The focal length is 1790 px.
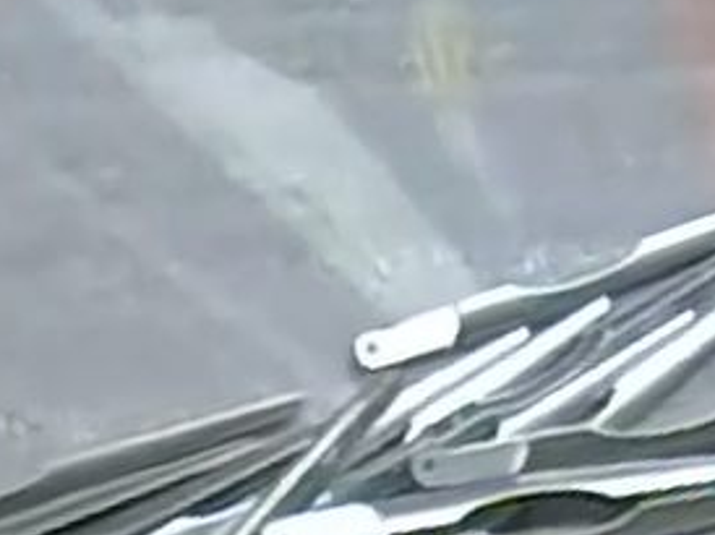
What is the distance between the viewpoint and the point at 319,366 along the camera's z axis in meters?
0.330

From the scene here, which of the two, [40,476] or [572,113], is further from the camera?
[572,113]

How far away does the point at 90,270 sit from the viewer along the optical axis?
0.342 m

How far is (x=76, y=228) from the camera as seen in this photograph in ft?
1.138

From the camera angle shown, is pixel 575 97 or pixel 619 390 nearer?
pixel 619 390

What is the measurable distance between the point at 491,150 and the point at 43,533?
0.118 metres

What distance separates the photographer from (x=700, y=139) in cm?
36.2

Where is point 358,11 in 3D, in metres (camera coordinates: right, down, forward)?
(0.000, -0.054, 0.379)

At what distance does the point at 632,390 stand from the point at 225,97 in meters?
0.104

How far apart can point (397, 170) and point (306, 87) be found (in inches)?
1.10

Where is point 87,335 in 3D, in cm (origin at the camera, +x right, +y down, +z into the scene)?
(-5.0, 1.3, 33.4)

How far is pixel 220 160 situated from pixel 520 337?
0.235 feet

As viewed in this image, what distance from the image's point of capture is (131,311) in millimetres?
337

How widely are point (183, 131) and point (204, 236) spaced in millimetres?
25

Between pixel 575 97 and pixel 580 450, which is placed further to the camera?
pixel 575 97

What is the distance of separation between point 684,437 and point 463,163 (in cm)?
7.4

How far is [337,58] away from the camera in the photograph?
0.371m

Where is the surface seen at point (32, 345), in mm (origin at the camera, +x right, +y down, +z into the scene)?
(-60, 14, 332)

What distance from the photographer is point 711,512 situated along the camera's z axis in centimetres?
31.3

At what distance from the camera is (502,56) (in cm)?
37.4

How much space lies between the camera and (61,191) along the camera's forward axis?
0.351 metres
